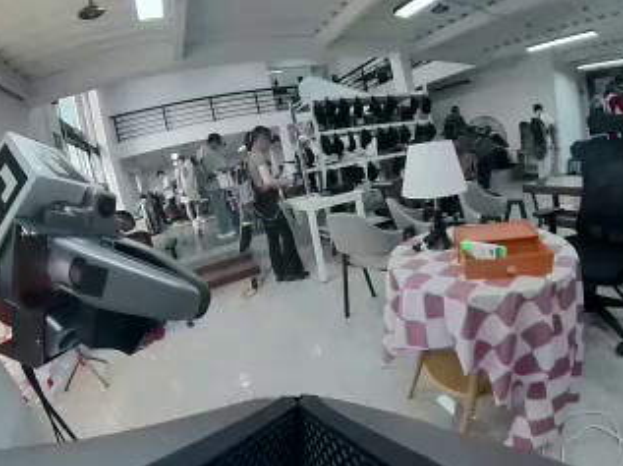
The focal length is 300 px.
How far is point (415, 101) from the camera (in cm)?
393.8
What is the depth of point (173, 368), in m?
1.95
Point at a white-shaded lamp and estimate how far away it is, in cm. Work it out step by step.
Position in the image: (435, 172)
Edges: (401, 187), (456, 196)
Size in the image = √((456 - 401)² + (196 - 187)²) = 56 px
Physical size ≈ 17.5 cm
Depth = focal length × physical size / size in the image = 300 × 17.5 / 56 = 93.8 cm
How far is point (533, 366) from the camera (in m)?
0.66
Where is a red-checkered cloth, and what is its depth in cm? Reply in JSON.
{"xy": [500, 313], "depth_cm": 65.3}
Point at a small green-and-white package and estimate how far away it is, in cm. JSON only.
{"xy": [478, 248], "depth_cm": 75.0}
